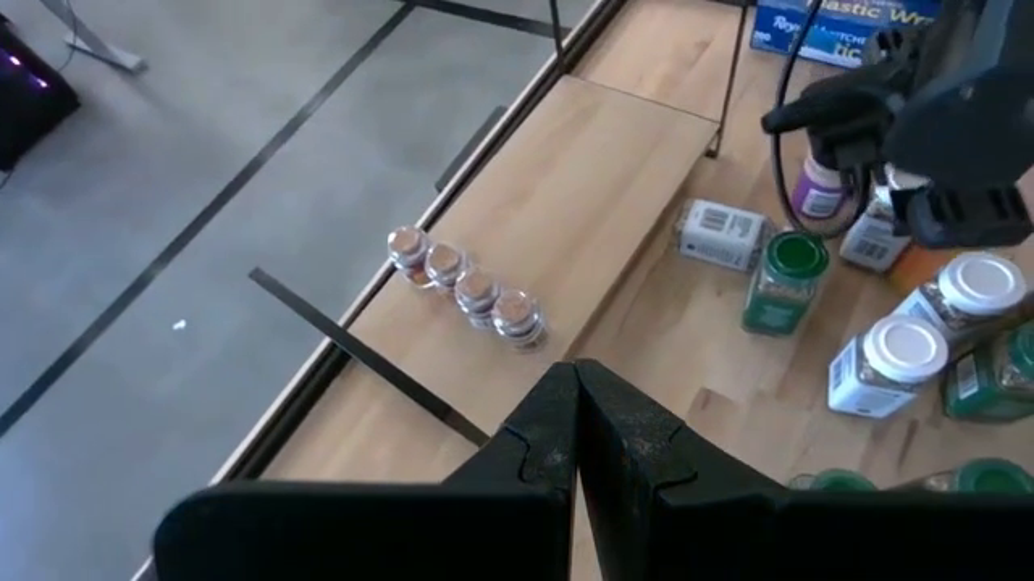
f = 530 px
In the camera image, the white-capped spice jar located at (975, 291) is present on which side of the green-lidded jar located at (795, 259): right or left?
right
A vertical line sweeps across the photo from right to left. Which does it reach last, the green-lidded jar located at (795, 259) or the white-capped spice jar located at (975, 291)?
the green-lidded jar
